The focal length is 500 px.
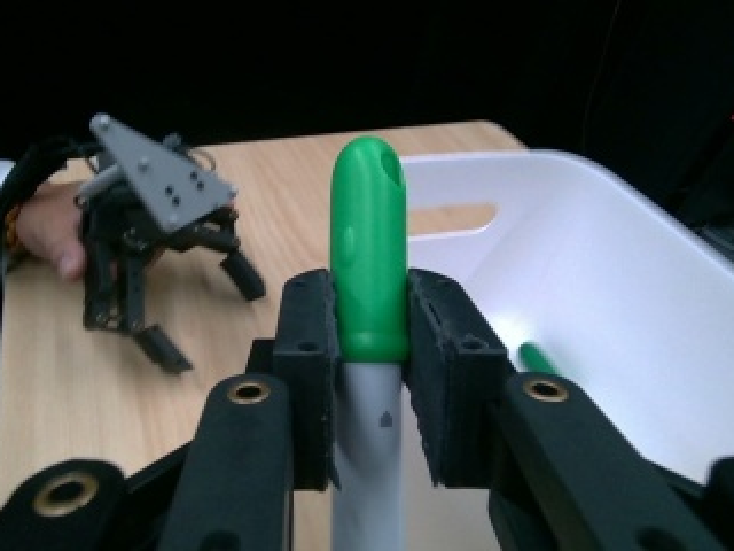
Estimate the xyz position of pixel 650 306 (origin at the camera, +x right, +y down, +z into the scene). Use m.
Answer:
(0.169, 0.019, 0.311)

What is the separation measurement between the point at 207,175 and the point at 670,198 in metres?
1.644

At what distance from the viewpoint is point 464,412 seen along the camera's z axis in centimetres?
7.7

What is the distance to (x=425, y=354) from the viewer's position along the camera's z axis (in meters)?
0.087

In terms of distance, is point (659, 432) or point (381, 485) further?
point (659, 432)

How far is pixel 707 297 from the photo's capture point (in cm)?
28.2

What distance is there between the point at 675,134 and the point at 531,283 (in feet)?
4.520

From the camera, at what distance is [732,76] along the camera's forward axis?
4.384ft

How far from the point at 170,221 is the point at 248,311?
128mm

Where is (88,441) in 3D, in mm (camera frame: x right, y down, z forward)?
(-170, 101, 289)

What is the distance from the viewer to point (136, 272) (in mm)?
313

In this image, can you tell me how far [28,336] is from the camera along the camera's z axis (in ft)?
1.098

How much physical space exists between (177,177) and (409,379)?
23.5 cm

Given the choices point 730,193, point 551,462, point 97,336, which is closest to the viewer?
point 551,462

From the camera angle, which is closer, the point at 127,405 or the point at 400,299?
the point at 400,299

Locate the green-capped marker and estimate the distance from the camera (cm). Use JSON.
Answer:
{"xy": [368, 276], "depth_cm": 10.3}

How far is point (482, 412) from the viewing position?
3.02 inches

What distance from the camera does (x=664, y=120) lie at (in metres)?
1.470
